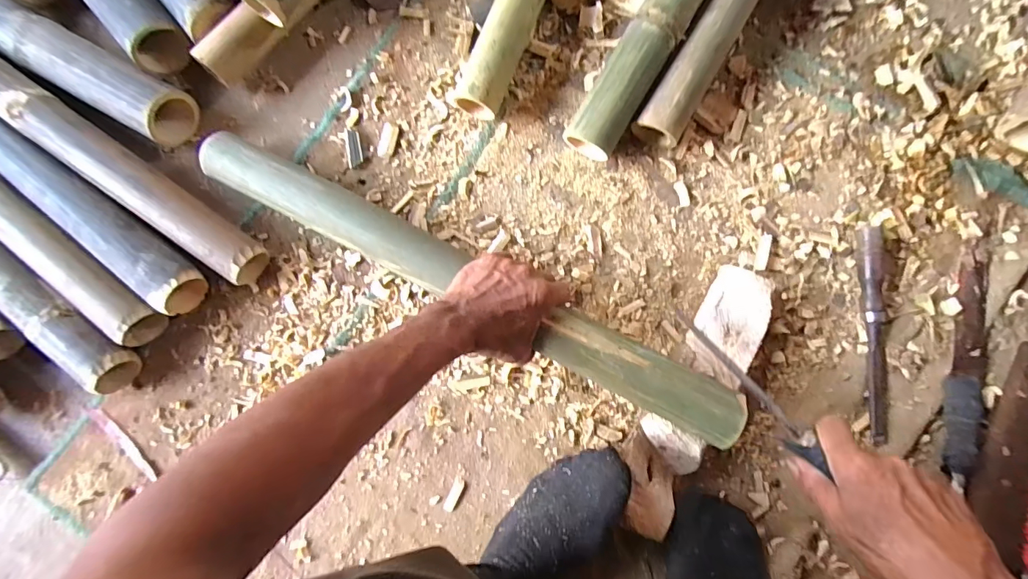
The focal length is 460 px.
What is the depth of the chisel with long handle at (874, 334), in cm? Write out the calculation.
Endpoints: (870, 225), (876, 445)
Actual span: about 24.9 cm
Span in the image = sqrt((876 - 870)^2 + (445 - 225)^2) = 220 px
Depth = focal length * actual span / span in the image = 460 * 24.9 / 220 = 52.1 cm
